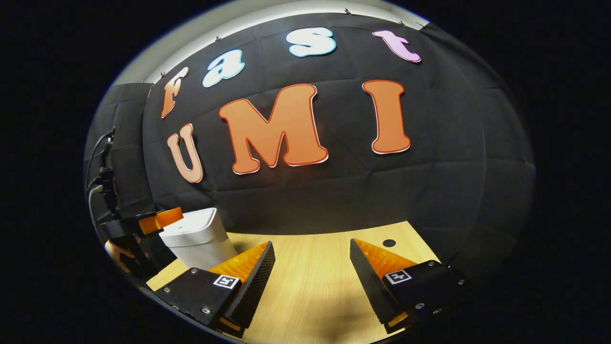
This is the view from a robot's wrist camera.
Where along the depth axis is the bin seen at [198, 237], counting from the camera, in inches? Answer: 11.6 in.
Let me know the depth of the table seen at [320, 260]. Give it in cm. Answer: 46.6 cm.
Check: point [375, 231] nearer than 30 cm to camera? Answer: No.
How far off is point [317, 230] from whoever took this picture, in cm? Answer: 62.9 cm.
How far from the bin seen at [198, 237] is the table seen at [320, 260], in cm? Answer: 40.5 cm.
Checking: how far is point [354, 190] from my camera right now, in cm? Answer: 55.6 cm.
